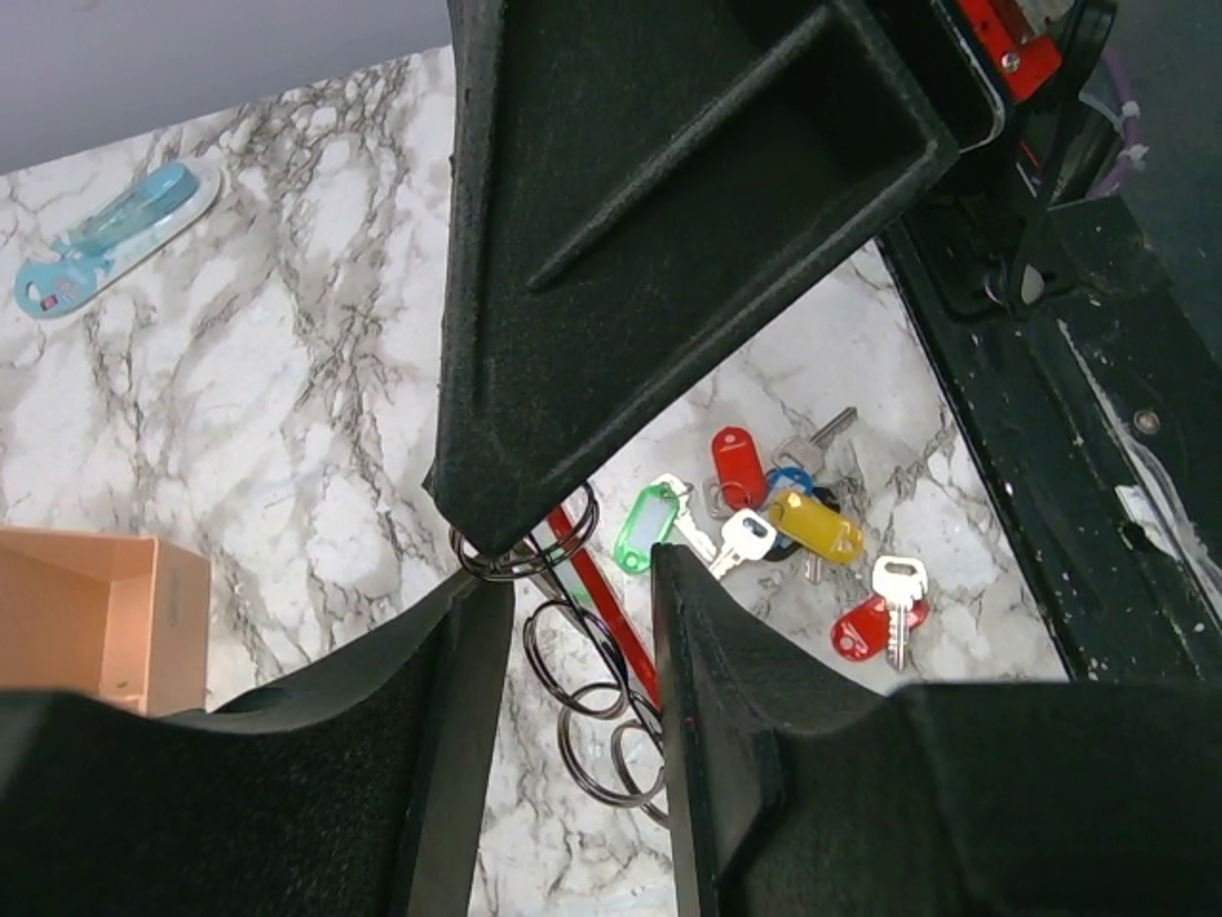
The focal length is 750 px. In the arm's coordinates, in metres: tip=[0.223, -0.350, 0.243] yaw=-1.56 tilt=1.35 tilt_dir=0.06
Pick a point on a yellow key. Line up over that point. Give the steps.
Yellow key: pixel (816, 526)
Spot straight below the gripper: (581, 561)
Offset right in the picture ≈ 0.066 m
Offset up in the picture ≈ 0.087 m
Picture right, in the arm's axes = (cos(yaw), sin(yaw)) = (cos(-1.56), sin(-1.56)) = (0.011, -1.000)
Picture up, in the arm's axes = (-sin(yaw), cos(yaw)) = (1.000, 0.011)
Move = offset right * picture right + offset up * picture up = 0.066 * (0.011, -1.000) + 0.087 * (1.000, 0.011) = (0.088, -0.065) m
Target = tip + move = (0.223, -0.350) + (0.088, -0.065) = (0.311, -0.415) m
Distance to move = sqrt(0.088^2 + (-0.065)^2) = 0.109 m
Lined up to begin with (within 0.02 m)? 0.109 >= 0.02, so no
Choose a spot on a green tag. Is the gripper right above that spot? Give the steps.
Green tag: pixel (655, 511)
Spot straight below the gripper: (581, 561)
Offset right in the picture ≈ -0.013 m (as if seen from straight overhead; perspective puts the point's pixel right of the landing spot)
Offset up in the picture ≈ 0.104 m
Picture right, in the arm's axes = (cos(yaw), sin(yaw)) = (cos(-1.56), sin(-1.56)) = (0.011, -1.000)
Picture up, in the arm's axes = (-sin(yaw), cos(yaw)) = (1.000, 0.011)
Move = offset right * picture right + offset up * picture up = -0.013 * (0.011, -1.000) + 0.104 * (1.000, 0.011) = (0.104, 0.014) m
Target = tip + move = (0.223, -0.350) + (0.104, 0.014) = (0.327, -0.336) m
Distance to move = sqrt(0.104^2 + 0.014^2) = 0.105 m
Lined up (within 0.02 m)? 0.105 >= 0.02, so no
